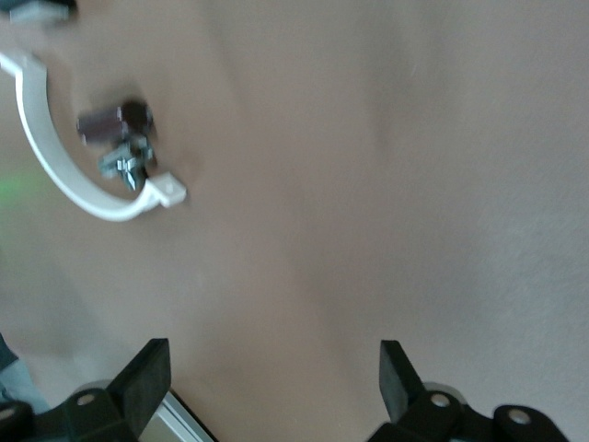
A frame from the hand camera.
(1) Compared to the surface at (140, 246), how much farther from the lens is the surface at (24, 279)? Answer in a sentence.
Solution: From the viewpoint, the surface at (24, 279) is farther than the surface at (140, 246) by approximately 14.5 cm.
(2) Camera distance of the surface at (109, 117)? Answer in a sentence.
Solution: The camera sees the surface at (109, 117) at a depth of 28.2 cm.
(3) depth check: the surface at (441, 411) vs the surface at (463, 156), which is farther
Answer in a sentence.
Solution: Out of the surface at (441, 411) and the surface at (463, 156), the one further from the camera is the surface at (463, 156).
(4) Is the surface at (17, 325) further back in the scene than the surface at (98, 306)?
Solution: Yes.
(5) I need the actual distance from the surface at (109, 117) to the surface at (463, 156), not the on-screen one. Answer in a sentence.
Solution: The actual distance between the surface at (109, 117) and the surface at (463, 156) is close to 26.3 cm.
